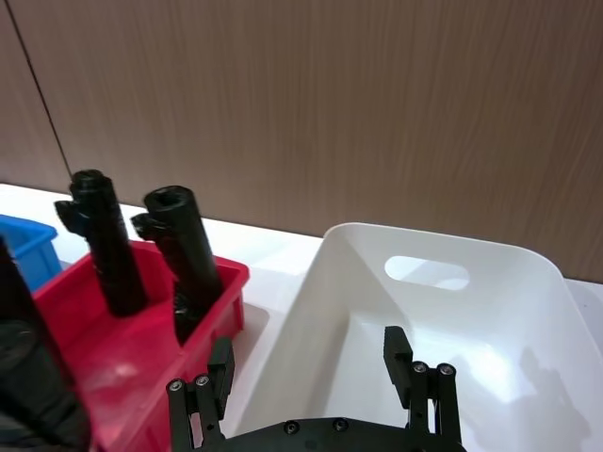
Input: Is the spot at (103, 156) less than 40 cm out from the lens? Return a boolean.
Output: false
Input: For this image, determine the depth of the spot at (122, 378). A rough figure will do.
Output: around 34 cm
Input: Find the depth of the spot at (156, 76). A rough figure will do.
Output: around 49 cm
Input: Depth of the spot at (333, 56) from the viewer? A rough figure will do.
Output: around 41 cm
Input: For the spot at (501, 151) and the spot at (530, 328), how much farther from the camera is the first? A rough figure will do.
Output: around 10 cm
